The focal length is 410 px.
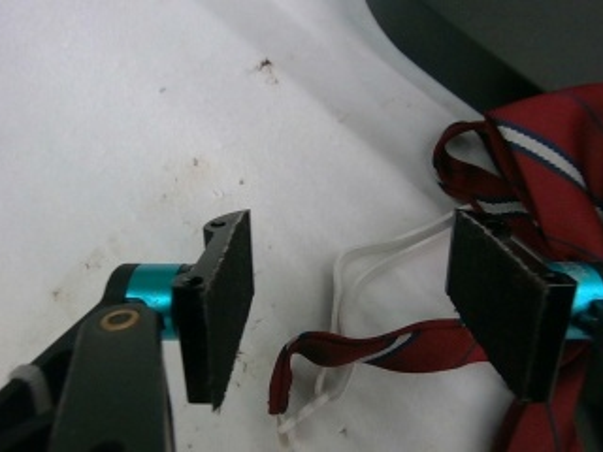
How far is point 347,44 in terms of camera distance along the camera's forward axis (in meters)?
0.164

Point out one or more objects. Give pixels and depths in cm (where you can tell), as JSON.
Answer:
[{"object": "thin red strap", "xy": [372, 347], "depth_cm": 11.5}, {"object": "white elastic cord", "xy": [381, 257]}]

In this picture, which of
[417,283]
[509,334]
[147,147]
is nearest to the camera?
[509,334]

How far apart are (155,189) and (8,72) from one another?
9.3cm

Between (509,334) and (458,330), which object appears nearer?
(509,334)

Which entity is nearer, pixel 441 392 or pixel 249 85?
pixel 441 392

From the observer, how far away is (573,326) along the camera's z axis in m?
0.072

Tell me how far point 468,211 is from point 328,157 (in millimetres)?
69

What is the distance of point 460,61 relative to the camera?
138mm

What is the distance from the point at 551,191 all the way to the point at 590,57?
0.084 m

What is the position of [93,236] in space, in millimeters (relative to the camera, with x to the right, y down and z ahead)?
(-79, 4, 155)

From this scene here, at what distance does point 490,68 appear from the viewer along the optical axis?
131mm

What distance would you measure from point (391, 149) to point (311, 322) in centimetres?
6.9

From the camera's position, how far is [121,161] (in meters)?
0.162

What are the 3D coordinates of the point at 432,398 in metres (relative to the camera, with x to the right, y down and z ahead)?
(0.042, 0.055, 0.130)

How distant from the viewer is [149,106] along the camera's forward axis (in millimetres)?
168

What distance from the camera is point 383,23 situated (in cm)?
16.0

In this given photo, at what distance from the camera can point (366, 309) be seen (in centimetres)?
13.8
